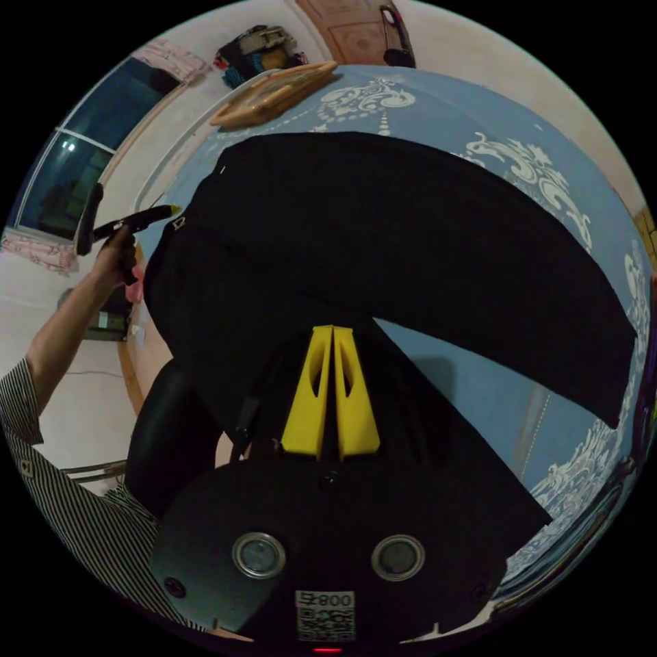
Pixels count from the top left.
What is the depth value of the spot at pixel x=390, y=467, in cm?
It's roughly 4.7 centimeters from the lens.
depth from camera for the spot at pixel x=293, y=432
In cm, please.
Roughly 6.3 centimeters.
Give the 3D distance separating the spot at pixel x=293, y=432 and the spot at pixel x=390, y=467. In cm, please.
That's roughly 3.5 centimeters.
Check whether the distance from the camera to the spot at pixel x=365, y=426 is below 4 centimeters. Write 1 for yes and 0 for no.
0
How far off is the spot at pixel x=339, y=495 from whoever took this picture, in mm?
41 millimeters, roughly.
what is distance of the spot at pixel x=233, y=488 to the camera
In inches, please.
Roughly 1.6 inches from the viewpoint.
